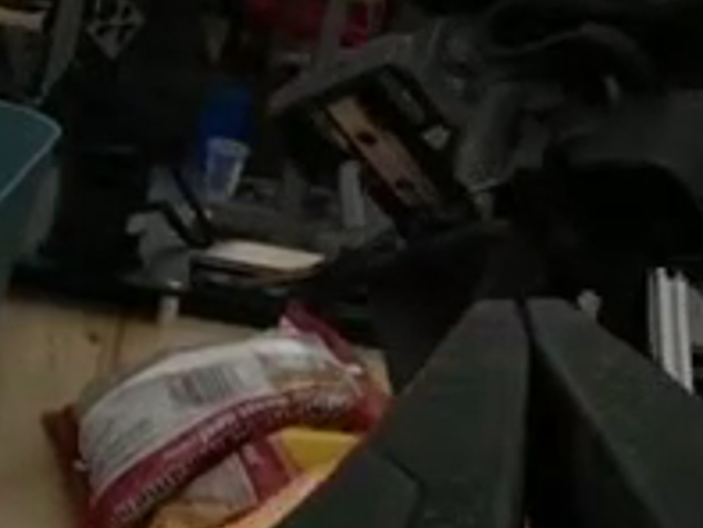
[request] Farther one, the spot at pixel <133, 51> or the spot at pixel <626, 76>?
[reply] the spot at pixel <133, 51>
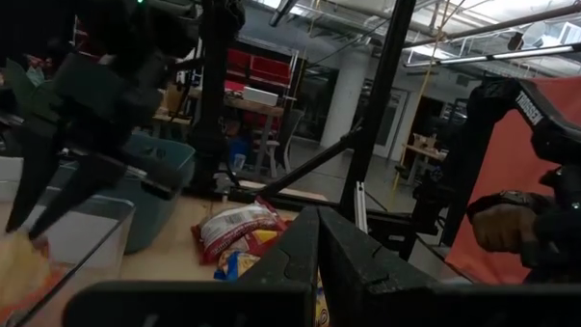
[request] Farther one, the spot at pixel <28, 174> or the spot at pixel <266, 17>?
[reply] the spot at pixel <266, 17>
